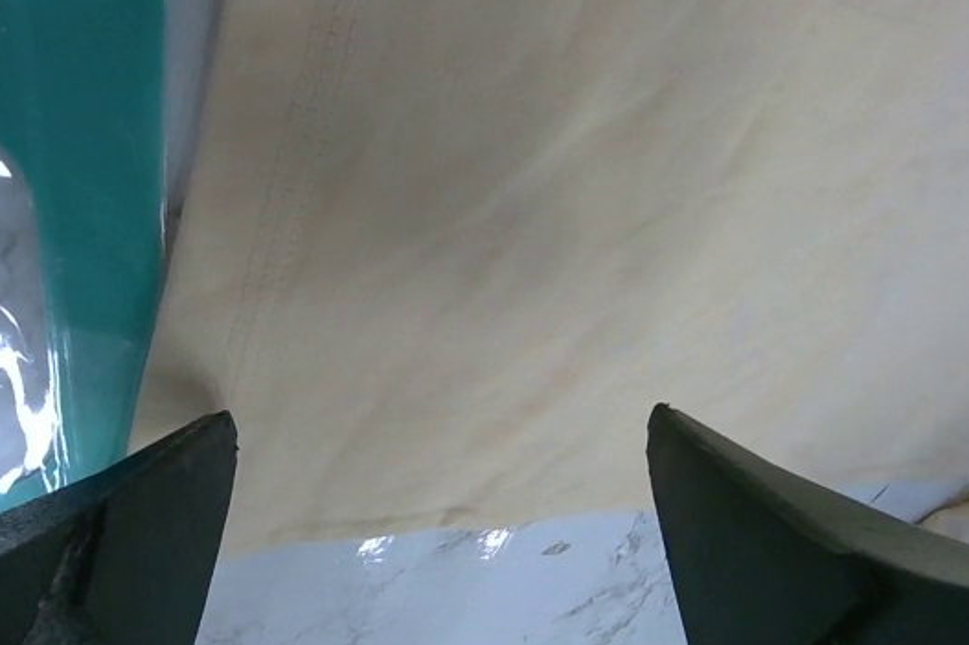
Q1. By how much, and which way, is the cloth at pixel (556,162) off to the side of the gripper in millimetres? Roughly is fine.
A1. 24 mm to the right

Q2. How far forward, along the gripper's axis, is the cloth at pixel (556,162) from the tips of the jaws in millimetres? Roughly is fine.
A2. around 41 mm

